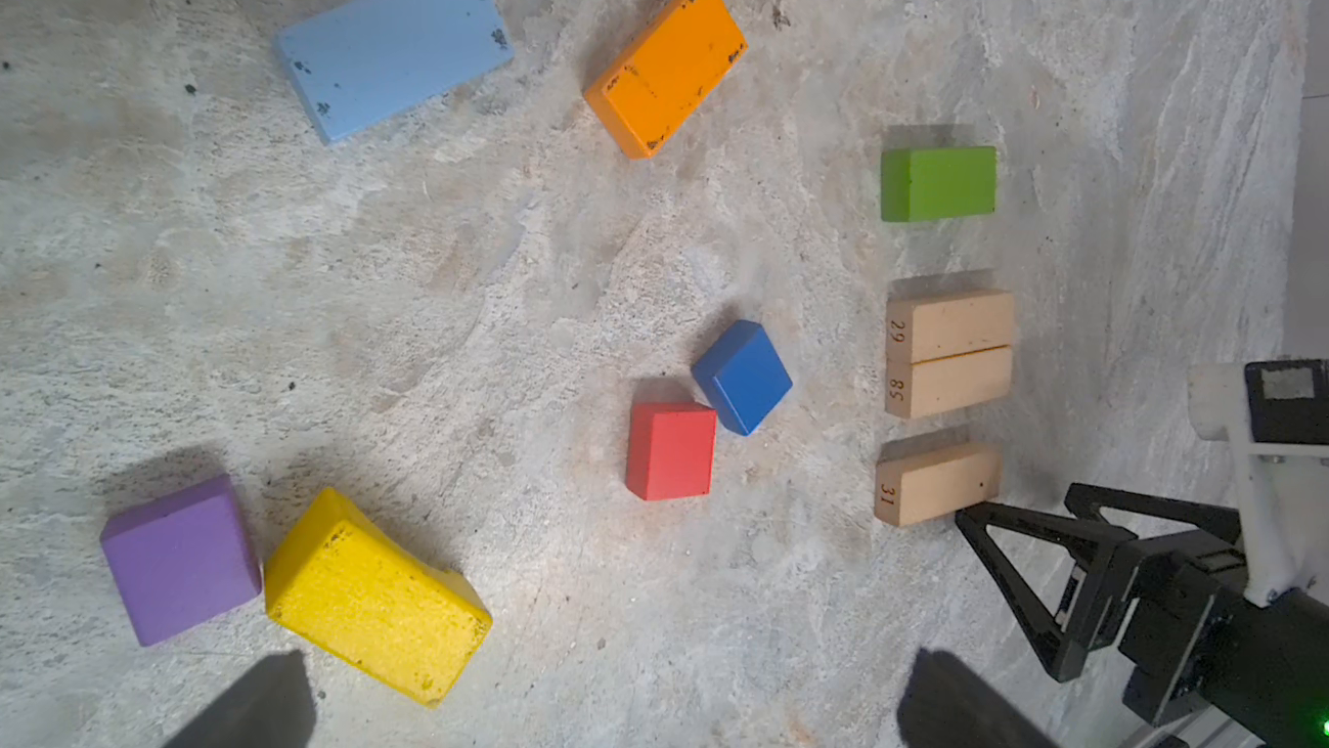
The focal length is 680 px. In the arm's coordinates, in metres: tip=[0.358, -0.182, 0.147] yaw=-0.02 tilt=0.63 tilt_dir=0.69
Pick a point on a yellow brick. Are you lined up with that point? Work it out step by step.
Yellow brick: pixel (393, 615)
Where the gripper would land if lowered vertically: (383, 441)
Offset right in the picture ≈ -0.003 m
Offset up in the picture ≈ -0.040 m
Picture right, in the arm's axes = (cos(yaw), sin(yaw)) = (cos(-0.02), sin(-0.02)) = (1.000, -0.020)
Picture up, in the arm's axes = (-sin(yaw), cos(yaw)) = (0.020, 1.000)
Move = offset right × picture right + offset up × picture up = -0.003 × (1.000, -0.020) + (-0.040) × (0.020, 1.000) = (-0.004, -0.040) m
Target = tip + move = (0.358, -0.182) + (-0.004, -0.040) = (0.354, -0.222) m
Length of the move = √((-0.004)² + (-0.040)²) = 0.040 m
Lined up (within 0.02 m)? 0.040 ≥ 0.02, so no
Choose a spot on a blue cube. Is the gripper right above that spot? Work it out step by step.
Blue cube: pixel (741, 376)
Where the gripper would land if lowered vertically: (383, 441)
Offset right in the picture ≈ 0.130 m
Offset up in the picture ≈ 0.010 m
Picture right, in the arm's axes = (cos(yaw), sin(yaw)) = (cos(-0.02), sin(-0.02)) = (1.000, -0.020)
Picture up, in the arm's axes = (-sin(yaw), cos(yaw)) = (0.020, 1.000)
Move = offset right × picture right + offset up × picture up = 0.130 × (1.000, -0.020) + 0.010 × (0.020, 1.000) = (0.130, 0.007) m
Target = tip + move = (0.358, -0.182) + (0.130, 0.007) = (0.488, -0.175) m
Length of the move = √(0.130² + 0.007²) = 0.130 m
Lined up (within 0.02 m)? 0.130 ≥ 0.02, so no
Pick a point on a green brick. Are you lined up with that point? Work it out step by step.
Green brick: pixel (939, 184)
Where the gripper would land if lowered vertically: (383, 441)
Offset right in the picture ≈ 0.239 m
Offset up in the picture ≈ 0.081 m
Picture right, in the arm's axes = (cos(yaw), sin(yaw)) = (cos(-0.02), sin(-0.02)) = (1.000, -0.020)
Picture up, in the arm's axes = (-sin(yaw), cos(yaw)) = (0.020, 1.000)
Move = offset right × picture right + offset up × picture up = 0.239 × (1.000, -0.020) + 0.081 × (0.020, 1.000) = (0.241, 0.076) m
Target = tip + move = (0.358, -0.182) + (0.241, 0.076) = (0.599, -0.106) m
Length of the move = √(0.241² + 0.076²) = 0.253 m
Lined up (within 0.02 m)? 0.253 ≥ 0.02, so no
